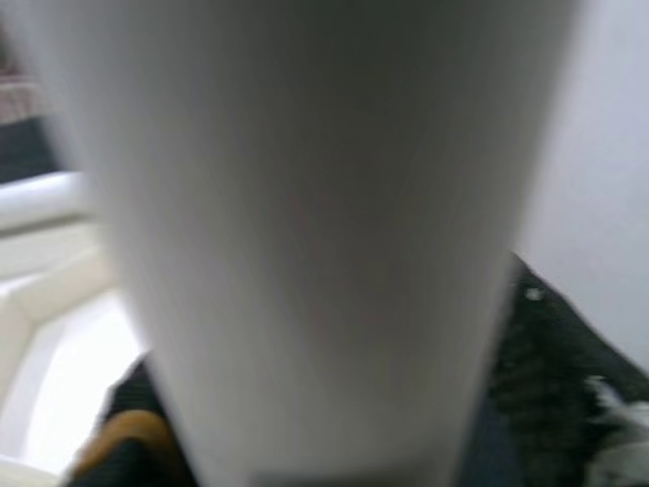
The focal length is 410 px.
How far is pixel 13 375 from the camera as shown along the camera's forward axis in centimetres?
26.1

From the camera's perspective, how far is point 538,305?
2.73 inches

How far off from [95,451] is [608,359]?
7.4 centimetres

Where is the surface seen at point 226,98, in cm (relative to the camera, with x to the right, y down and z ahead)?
(-0.9, -1.2, 3.6)

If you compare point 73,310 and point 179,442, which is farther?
point 73,310

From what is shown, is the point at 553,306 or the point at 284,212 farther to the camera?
the point at 553,306

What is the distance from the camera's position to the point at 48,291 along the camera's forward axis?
305 mm

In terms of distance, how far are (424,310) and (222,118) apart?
31mm

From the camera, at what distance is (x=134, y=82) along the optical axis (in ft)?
0.121

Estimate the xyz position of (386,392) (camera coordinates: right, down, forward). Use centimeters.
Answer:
(0.8, 2.1, 5.6)

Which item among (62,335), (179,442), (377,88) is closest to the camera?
(377,88)

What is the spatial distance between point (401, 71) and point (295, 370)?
36 millimetres

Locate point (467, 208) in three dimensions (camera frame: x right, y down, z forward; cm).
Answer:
(1.5, -0.3, 4.5)

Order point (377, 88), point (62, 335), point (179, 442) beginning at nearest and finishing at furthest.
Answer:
point (377, 88), point (179, 442), point (62, 335)

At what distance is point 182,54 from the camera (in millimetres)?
34

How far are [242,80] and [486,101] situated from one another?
0.076ft

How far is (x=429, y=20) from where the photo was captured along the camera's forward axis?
0.033m

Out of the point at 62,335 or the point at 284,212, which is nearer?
the point at 284,212

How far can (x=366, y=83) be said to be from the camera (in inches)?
1.40

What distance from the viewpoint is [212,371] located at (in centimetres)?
5.4

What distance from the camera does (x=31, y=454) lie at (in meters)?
0.217

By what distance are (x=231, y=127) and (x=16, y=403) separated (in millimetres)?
291
